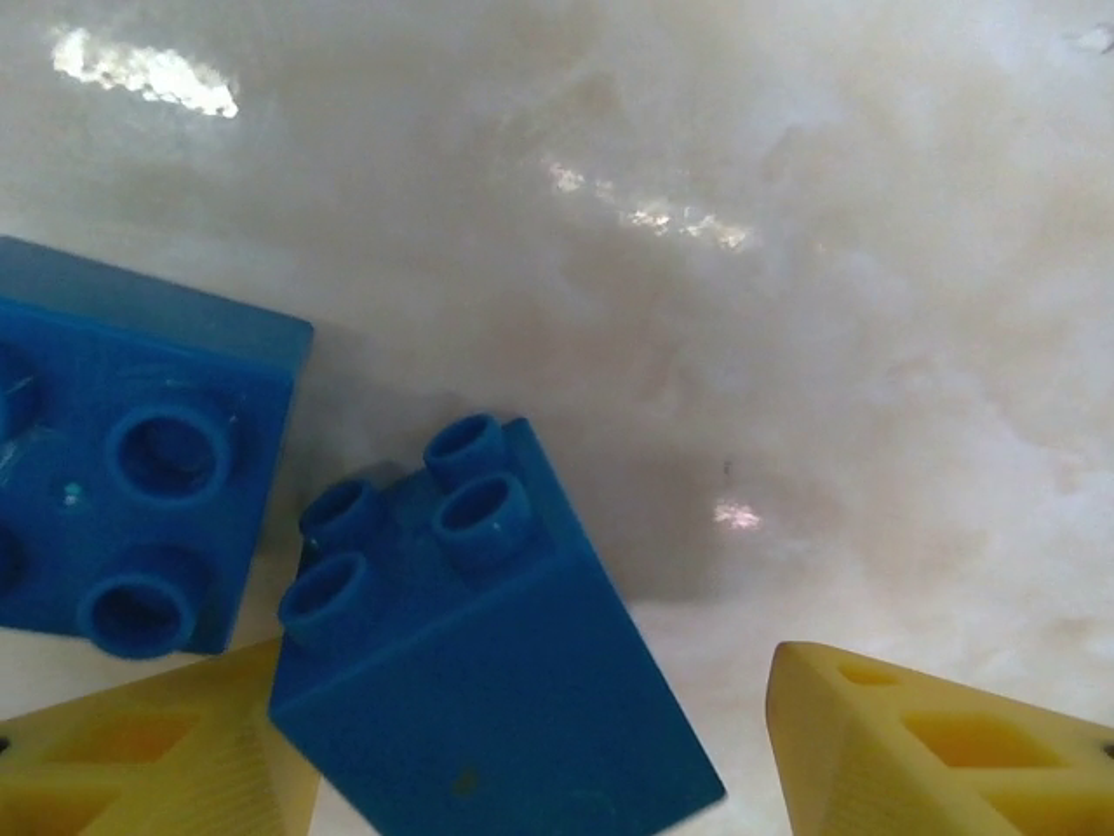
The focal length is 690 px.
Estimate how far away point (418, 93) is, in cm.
7.1
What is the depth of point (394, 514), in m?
0.079
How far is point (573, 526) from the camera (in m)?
0.064
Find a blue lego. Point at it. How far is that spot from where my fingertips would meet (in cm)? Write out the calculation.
Where the fingertips would meet: at (551, 673), depth ≈ 9.4 cm
Blue lego: at (148, 387), depth ≈ 6.2 cm
Forward = object depth - fingertip depth = 6.2 - 9.4 = -3.2 cm
Right of the fingertips ≈ -3.7 cm
Down from the fingertips ≈ -3.8 cm
Straight-line distance = √(forward² + right² + down²) = √((-3.2)² + (-3.7)² + (-3.8)²) = 6.2 cm
